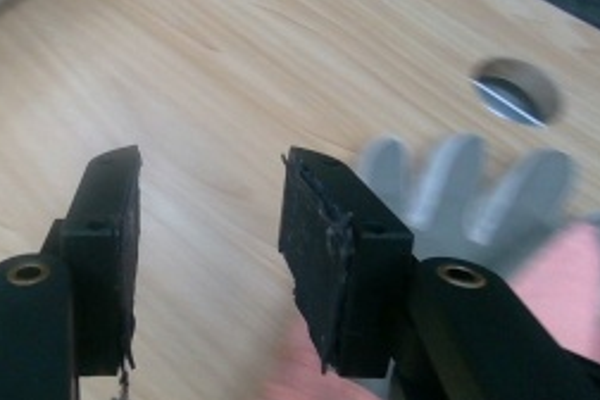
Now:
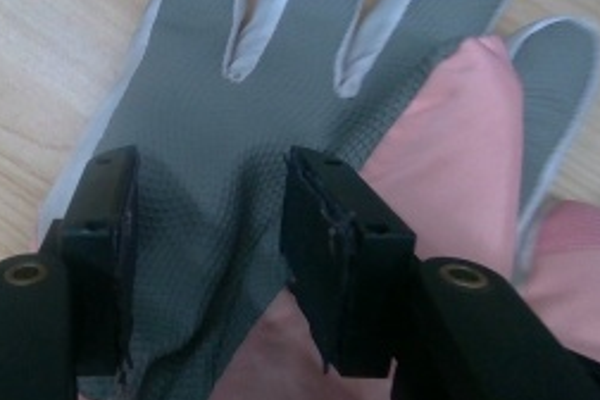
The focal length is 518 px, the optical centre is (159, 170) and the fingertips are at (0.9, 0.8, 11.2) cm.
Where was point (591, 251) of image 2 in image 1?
out of view
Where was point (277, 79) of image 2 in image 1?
[435, 235]
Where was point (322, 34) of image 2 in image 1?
[456, 206]
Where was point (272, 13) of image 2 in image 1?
[423, 189]
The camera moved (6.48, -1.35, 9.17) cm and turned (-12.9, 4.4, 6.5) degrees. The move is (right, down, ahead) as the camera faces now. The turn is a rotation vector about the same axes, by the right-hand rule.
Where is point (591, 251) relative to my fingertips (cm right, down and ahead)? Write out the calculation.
Same point in image 1: out of view, so can't triangulate
Estimated depth ≈ 12.0 cm
Right of the camera = (x − centre x) × depth ÷ focal length = (591 − 159) × 12.0 ÷ 518 = 10.0 cm
Down from the camera = (y − centre y) × depth ÷ focal length = (251 − 170) × 12.0 ÷ 518 = 1.9 cm
Offset = (right, down, depth) − fingertips = (10.0, 1.9, 12.0) − (0.9, 0.8, 11.2) = (9.1, 1.1, 0.8) cm
Would the fingertips close on that exact spot? no
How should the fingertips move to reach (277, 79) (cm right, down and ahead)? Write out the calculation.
Same point in image 1: (435, 235)
Lens distortion: small
With the camera's turn undone = (435, 235) rotated by (12.9, -4.4, -6.5) degrees = (386, 89)
Parallax in x = 386 − 277 = 109 px
Pixels from centre = 386 − 159 = 227 px
Depth = (focal length × move right − pixels from centre × move ahead) ÷ parallax = (518 × 6.48 − 227 × 9.17) ÷ 109 = (3356.64 − 2081.59) ÷ 109 = 1275.05 ÷ 109 = 11.7 cm
Right of the camera = (x − centre x) × depth ÷ focal length = (277 − 159) × 11.7 ÷ 518 = 2.7 cm
Down from the camera = (y − centre y) × depth ÷ focal length = (79 − 170) × 11.7 ÷ 518 = -2.1 cm
Offset = (right, down, depth) − fingertips = (2.7, -2.1, 11.7) − (0.9, 0.8, 11.2) = (1.8, -2.9, 0.5) cm
Would the fingertips close on that exact spot? no
